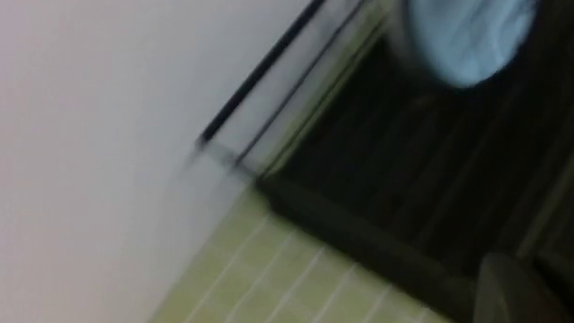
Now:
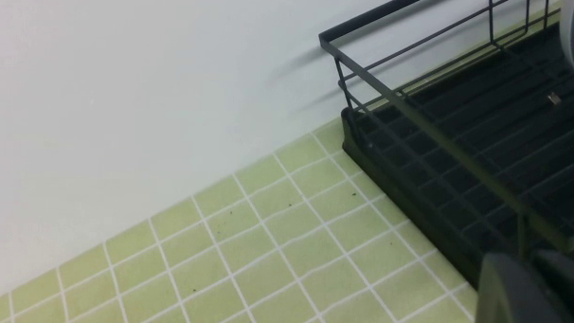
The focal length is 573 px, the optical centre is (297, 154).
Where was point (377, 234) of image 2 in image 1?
[331, 290]
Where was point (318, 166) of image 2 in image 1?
[258, 237]
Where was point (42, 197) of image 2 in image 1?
out of view
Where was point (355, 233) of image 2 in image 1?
[311, 296]
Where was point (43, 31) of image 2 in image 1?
out of view
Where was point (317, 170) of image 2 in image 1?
[258, 242]
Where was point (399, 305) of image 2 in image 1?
out of view
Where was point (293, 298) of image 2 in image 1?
out of view
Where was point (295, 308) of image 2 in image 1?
out of view
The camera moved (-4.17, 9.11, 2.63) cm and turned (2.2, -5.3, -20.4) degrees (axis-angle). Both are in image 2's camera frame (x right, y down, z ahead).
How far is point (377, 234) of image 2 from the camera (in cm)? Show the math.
In image 1: (331, 290)
Lens distortion: small
Corrected for the turn = (331, 290) rotated by (-2.2, 5.3, 20.4) degrees = (330, 327)
Shift in y = 327 - 234 = 93 px
Pixels from centre = 327 - 154 = 173 px
Depth = (focal length · move down - pixels from centre · move ahead) / shift = (573 · 9.11 - 173 · 2.63) / 93 = (5220.03 - 454.99) / 93 = 4765.04 / 93 = 51.2 cm
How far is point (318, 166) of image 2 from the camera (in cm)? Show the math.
In image 1: (258, 237)
Lens distortion: small
Corrected for the turn = (258, 237) rotated by (-2.2, 5.3, 20.4) degrees = (279, 249)
Shift in y = 249 - 166 = 83 px
Pixels from centre = 249 - 154 = 95 px
Depth = (focal length · move down - pixels from centre · move ahead) / shift = (573 · 9.11 - 95 · 2.63) / 83 = (5220.03 - 249.85) / 83 = 4970.18 / 83 = 59.9 cm
